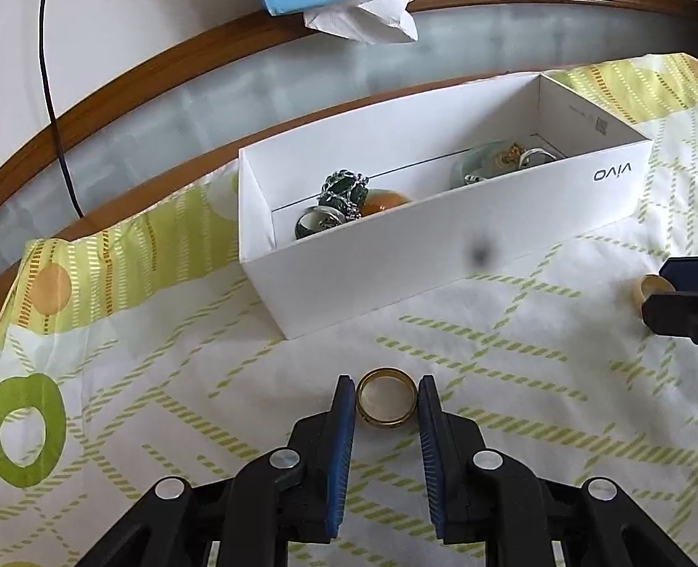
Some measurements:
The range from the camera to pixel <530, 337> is 129 millimetres.
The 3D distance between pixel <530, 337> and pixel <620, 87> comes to 260 millimetres.
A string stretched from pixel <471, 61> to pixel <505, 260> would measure 345 millimetres.
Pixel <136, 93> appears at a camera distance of 292 millimetres.
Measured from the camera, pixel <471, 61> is 377 millimetres away.
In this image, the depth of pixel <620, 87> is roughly 224 millimetres.
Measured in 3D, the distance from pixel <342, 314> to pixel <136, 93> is 316 millimetres.
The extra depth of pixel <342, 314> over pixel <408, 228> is 23 millimetres.
